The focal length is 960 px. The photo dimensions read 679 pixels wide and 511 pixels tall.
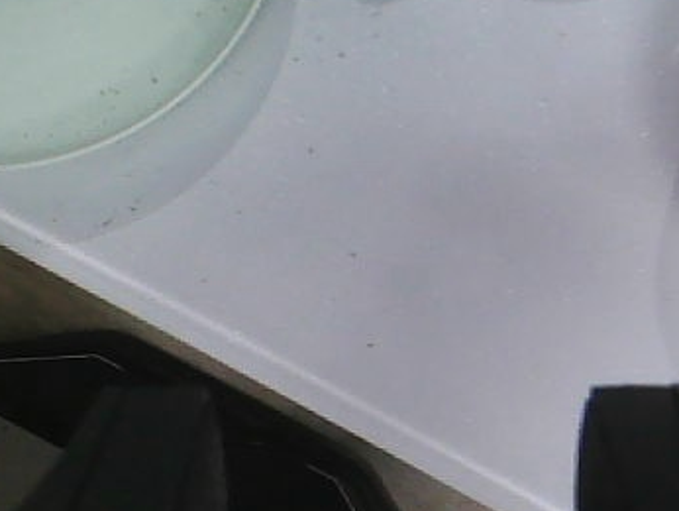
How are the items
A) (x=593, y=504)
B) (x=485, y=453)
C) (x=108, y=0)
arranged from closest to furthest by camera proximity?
1. (x=593, y=504)
2. (x=485, y=453)
3. (x=108, y=0)

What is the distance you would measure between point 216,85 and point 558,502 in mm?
170

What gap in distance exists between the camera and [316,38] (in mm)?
317

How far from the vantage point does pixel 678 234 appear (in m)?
0.302

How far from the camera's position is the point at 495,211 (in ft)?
1.008

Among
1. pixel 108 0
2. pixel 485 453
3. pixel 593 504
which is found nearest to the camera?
pixel 593 504

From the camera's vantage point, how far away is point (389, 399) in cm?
30.4

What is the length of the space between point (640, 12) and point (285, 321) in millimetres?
153

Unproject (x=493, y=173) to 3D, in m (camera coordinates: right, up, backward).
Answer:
(0.050, 0.026, -0.308)

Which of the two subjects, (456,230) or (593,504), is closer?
(593,504)

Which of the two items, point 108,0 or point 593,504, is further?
point 108,0

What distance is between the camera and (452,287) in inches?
12.04

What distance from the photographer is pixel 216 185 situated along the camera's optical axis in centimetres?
31.6

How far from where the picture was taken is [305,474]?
0.956m

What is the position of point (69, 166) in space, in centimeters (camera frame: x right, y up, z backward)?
(-8.9, 3.0, -32.2)

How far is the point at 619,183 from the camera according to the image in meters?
0.305

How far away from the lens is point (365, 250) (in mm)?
310

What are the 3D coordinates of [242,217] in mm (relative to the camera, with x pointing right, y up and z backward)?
(-31, 12, -314)

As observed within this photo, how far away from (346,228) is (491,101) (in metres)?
0.063

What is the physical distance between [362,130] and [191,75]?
0.057 meters

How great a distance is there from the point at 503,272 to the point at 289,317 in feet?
0.228

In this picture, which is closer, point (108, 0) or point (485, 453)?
point (485, 453)

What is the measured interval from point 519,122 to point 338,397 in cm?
10.5
